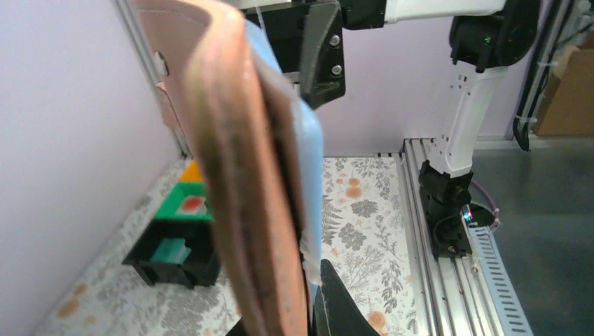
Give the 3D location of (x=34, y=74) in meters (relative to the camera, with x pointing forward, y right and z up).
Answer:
(0.573, -0.503, 0.177)

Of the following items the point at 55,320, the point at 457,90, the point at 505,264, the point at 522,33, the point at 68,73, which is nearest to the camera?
the point at 522,33

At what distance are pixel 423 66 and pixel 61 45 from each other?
2.700 ft

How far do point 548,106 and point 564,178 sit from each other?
0.634 ft

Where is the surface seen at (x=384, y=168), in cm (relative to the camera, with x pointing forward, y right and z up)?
(81.7, 23.1, -0.3)

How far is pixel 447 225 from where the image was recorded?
1.987 feet

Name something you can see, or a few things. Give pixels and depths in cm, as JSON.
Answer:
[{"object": "cardboard box", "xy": [564, 91], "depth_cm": 73.3}]

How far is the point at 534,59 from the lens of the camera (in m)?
0.708

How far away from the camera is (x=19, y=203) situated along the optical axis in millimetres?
552

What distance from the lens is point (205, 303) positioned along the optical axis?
57.5 centimetres

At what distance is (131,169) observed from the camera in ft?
2.693

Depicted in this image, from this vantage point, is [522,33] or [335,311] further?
[522,33]

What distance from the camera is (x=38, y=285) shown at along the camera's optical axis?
1.918 feet

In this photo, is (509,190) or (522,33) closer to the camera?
(522,33)

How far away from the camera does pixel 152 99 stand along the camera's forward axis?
90.3cm

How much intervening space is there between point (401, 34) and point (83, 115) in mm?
764

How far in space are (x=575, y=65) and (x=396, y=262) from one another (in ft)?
2.058

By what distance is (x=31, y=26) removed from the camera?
56.8 cm
